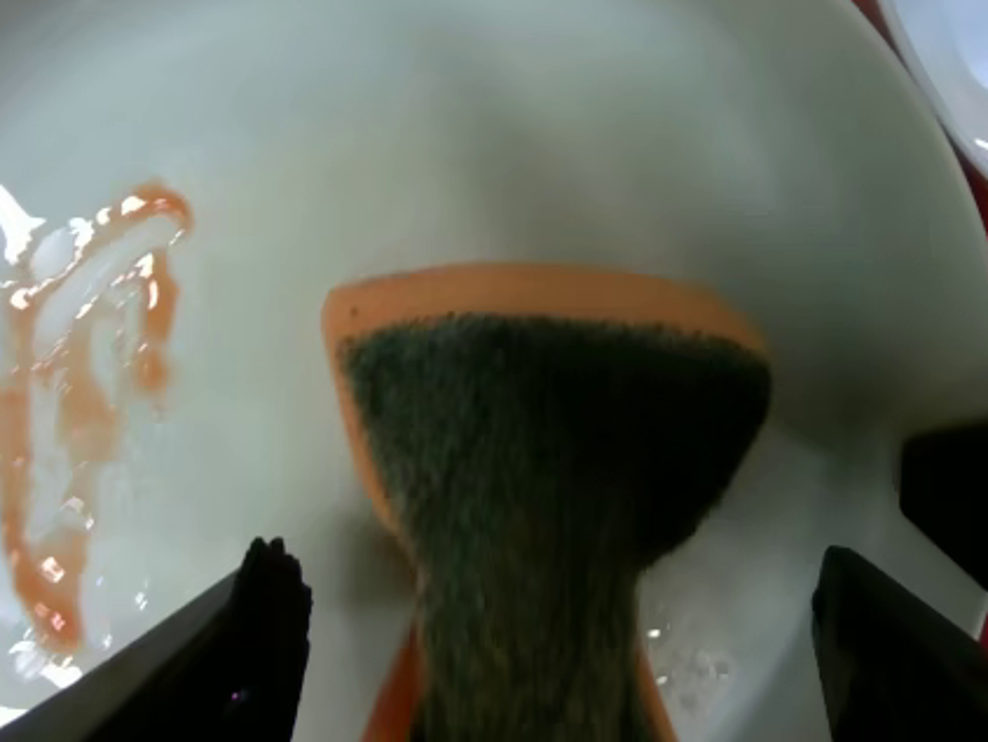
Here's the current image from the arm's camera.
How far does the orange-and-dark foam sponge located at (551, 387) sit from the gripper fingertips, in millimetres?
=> 28 millimetres
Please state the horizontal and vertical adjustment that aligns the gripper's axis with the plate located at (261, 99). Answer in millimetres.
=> left: 41 millimetres; up: 54 millimetres
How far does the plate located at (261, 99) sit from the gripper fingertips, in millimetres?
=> 77 millimetres
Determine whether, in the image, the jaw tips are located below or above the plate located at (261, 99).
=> below
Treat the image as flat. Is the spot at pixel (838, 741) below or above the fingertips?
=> below
